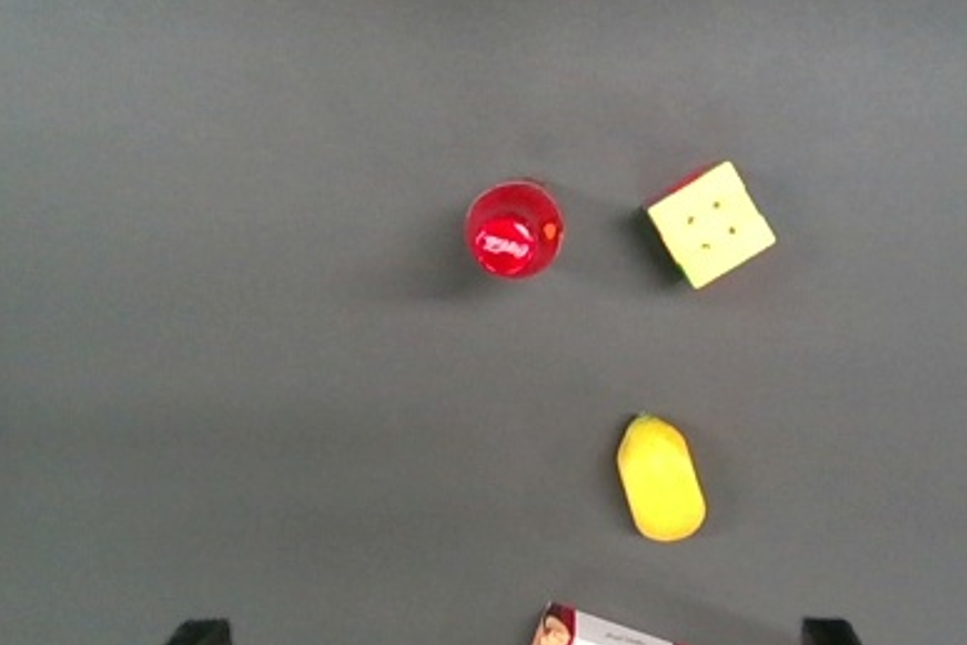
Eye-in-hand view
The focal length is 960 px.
If the picture were mirrored horizontally, on which side of the cube located at 709,220 would the small red plastic coke bottle located at 514,220 show up, left or right?
[A] right
[B] left
-> A
Measuring x from the photo's centre, increasing to the left, is the cube located at 709,220's horizontal error negative or positive?
[A] negative
[B] positive
-> A
